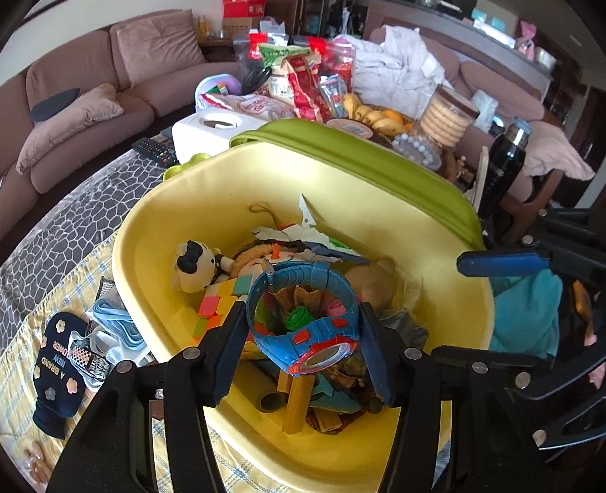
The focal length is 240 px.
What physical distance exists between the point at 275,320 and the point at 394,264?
0.125 metres

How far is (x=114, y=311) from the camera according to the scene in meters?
0.204

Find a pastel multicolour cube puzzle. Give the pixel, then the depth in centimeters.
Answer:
(219,306), 18.1 centimeters

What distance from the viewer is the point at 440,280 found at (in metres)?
0.184

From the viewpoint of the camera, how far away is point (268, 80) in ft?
1.703

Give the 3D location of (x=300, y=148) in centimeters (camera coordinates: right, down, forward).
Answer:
(-0.1, -6.3, 14.7)

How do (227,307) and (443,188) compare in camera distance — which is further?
(227,307)

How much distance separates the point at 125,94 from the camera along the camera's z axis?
0.790 metres

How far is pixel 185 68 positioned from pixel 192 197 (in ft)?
4.758

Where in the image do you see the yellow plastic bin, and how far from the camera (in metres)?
(156, 225), 0.163 metres

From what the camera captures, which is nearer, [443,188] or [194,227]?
[443,188]

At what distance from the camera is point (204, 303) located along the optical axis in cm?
18.8

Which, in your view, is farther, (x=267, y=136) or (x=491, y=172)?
(x=491, y=172)

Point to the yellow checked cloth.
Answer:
[16,369]

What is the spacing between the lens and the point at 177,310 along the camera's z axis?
0.187 m

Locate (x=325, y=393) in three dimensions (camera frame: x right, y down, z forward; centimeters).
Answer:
(1.7, 11.0, 15.6)

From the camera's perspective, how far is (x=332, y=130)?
17.5 centimetres

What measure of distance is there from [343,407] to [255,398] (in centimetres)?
6.6

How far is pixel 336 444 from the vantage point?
0.136 meters

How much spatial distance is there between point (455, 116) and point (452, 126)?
22 millimetres
